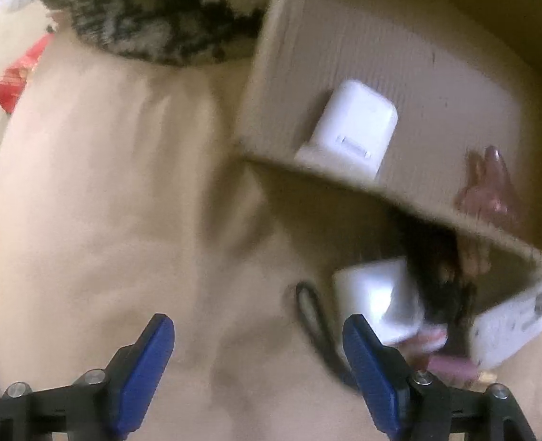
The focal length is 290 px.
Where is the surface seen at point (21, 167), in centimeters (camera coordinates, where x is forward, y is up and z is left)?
(14.5, 4.0, 17.0)

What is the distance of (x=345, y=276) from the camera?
0.144 m

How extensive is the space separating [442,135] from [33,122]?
29.0 cm

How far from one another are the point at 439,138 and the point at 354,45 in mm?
83

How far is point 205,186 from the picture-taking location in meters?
0.155

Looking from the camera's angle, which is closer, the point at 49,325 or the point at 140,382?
the point at 140,382

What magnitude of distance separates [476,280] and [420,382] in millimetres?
142

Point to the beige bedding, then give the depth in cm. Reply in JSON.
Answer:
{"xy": [109, 201], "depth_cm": 14.7}

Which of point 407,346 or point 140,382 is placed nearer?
point 140,382

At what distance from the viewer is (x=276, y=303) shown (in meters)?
0.148

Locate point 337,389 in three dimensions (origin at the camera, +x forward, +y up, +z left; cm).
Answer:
(14.2, -9.4, -3.8)

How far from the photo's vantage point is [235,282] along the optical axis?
0.147 m

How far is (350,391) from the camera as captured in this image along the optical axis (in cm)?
14.3

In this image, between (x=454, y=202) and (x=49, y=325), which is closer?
(x=49, y=325)

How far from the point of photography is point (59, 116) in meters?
0.155

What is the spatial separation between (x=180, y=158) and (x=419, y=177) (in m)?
0.147

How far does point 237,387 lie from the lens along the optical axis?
0.448 feet

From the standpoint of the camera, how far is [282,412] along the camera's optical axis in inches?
5.36
